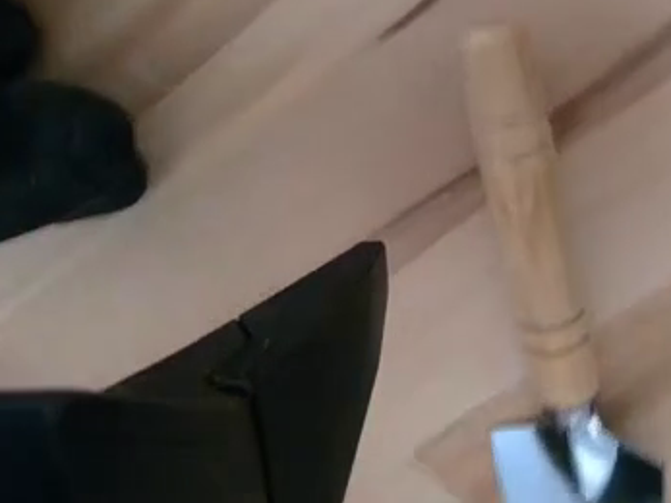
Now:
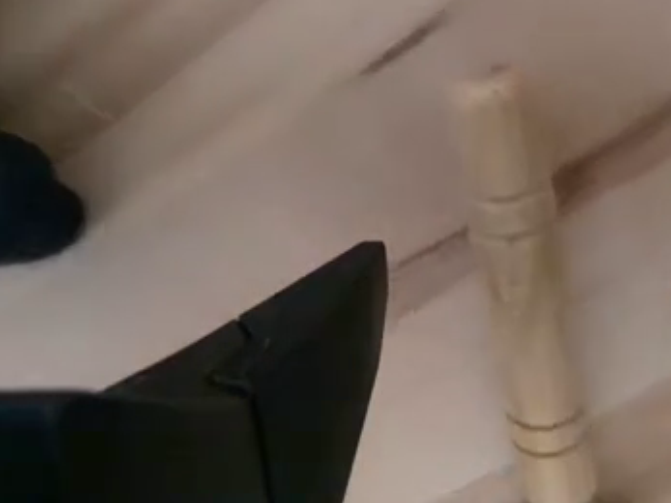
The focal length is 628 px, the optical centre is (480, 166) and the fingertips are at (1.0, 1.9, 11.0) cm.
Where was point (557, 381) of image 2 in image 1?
[562, 286]
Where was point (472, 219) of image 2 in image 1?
[481, 151]
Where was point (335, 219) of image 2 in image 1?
[362, 167]
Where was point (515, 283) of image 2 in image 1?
[522, 197]
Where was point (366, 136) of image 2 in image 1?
[386, 91]
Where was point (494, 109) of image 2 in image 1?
[496, 47]
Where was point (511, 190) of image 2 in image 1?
[514, 120]
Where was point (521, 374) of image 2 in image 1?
[530, 279]
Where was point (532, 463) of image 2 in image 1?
[543, 364]
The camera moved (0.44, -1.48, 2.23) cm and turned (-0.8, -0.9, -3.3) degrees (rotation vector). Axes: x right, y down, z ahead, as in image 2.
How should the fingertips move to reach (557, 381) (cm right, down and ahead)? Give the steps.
Match in image 1: (562, 286)
Lens distortion: small
With the camera's turn undone = (562, 286) rotated by (0.8, 0.9, 3.3) degrees = (565, 282)
Disparity in y = 282 - 381 = -99 px
Pixels from centre = 282 - 166 = 116 px
Depth = (focal length · move down - pixels from centre · move ahead) / disparity = (628 · (-1.48) - 116 · 2.23) / (-99) = (-929.44 - 258.68) / (-99) = -1188.12 / (-99) = 12.0 cm
Right of the camera = (x - centre x) · depth / focal length = (557 - 480) · 12.0 / 628 = 1.5 cm
Down from the camera = (y - centre y) · depth / focal length = (381 - 166) · 12.0 / 628 = 4.1 cm
Offset = (right, down, depth) - fingertips = (1.5, 4.1, 12.0) - (1.0, 1.9, 11.0) = (0.5, 2.2, 1.0) cm
Would the fingertips close on that exact spot? no
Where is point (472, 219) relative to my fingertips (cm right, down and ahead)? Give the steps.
Match in image 1: (481, 151)
Lens distortion: small
With the camera's turn undone = (481, 151) rotated by (0.8, 0.9, 3.3) degrees = (492, 143)
Disparity in y = 143 - 219 = -76 px
Pixels from centre = 143 - 166 = -23 px
Depth = (focal length · move down - pixels from centre · move ahead) / disparity = (628 · (-1.48) - (-23) · 2.23) / (-76) = (-929.44 - (-51.29)) / (-76) = -878.15 / (-76) = 11.6 cm
Right of the camera = (x - centre x) · depth / focal length = (472 - 480) · 11.6 / 628 = -0.1 cm
Down from the camera = (y - centre y) · depth / focal length = (219 - 166) · 11.6 / 628 = 1.0 cm
Offset = (right, down, depth) - fingertips = (-0.1, 1.0, 11.6) - (1.0, 1.9, 11.0) = (-1.1, -0.9, 0.6) cm
Would the fingertips close on that exact spot? maybe
